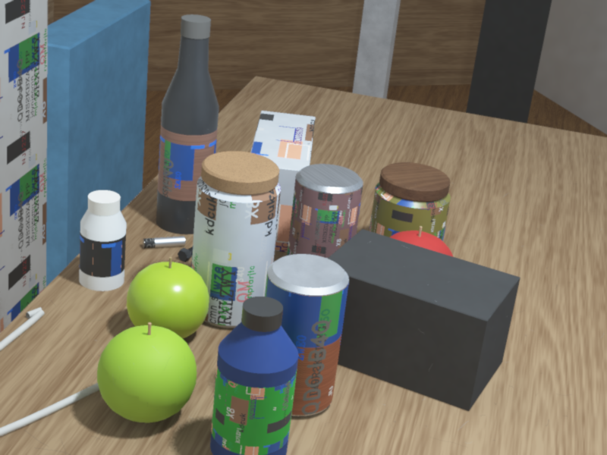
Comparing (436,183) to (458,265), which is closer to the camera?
(458,265)

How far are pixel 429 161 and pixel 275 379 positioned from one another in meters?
0.715

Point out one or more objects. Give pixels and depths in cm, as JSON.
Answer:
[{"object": "can", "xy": [311, 323], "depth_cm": 86.9}, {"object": "bottle", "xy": [186, 128], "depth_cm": 114.5}]

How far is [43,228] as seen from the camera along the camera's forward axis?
6.343 feet

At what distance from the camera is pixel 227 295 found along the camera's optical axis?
3.307 ft

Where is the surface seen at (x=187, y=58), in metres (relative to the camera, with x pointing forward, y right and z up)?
(1.129, -0.118, 0.173)

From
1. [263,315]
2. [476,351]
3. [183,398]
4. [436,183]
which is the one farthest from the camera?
[436,183]

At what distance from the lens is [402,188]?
111.9cm

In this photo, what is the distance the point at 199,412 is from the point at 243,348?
121mm

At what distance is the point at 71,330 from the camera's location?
0.998 meters

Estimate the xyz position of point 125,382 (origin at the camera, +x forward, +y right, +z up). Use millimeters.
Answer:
(845, -136, -119)

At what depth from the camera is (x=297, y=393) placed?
2.944 feet

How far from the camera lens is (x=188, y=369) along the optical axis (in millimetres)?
865

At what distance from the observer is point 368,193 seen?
1352 mm

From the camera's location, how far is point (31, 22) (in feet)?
5.677

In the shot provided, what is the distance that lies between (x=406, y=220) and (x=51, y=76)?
3.842 ft

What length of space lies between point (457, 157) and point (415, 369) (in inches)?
23.41

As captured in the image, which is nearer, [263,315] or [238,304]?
[263,315]
